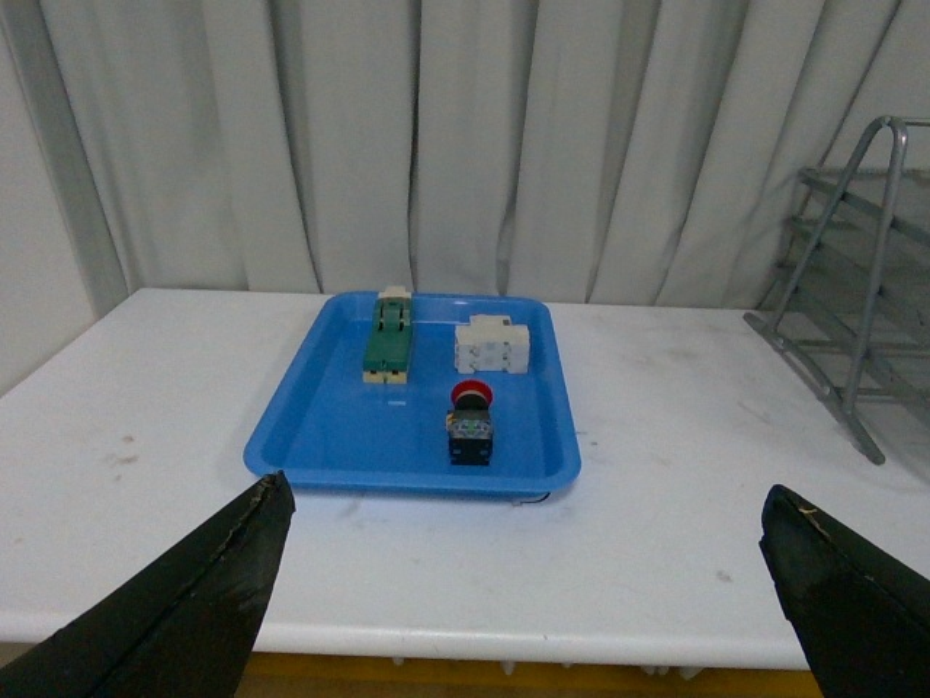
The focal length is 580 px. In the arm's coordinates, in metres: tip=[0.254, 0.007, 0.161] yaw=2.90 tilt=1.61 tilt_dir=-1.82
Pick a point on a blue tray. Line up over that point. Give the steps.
Blue tray: pixel (340, 432)
Where the gripper would land: below the image
Error right in the image ≈ -0.111 m
Error up in the image ≈ 0.357 m
Image right, in the arm's axes = (cos(yaw), sin(yaw)) = (cos(2.90), sin(2.90)) = (-0.971, 0.239)
Image up, in the arm's axes = (-sin(yaw), cos(yaw)) = (-0.239, -0.971)
Move = error right × image right + error up × image up = -0.111 × (-0.971, 0.239) + 0.357 × (-0.239, -0.971) = (0.022, -0.373) m
Target = tip + move = (0.254, 0.007) + (0.022, -0.373) = (0.276, -0.366) m
Length of the move = √(0.022² + (-0.373)²) = 0.374 m
Lined up before moving (within 0.02 m)? 0.374 ≥ 0.02, so no
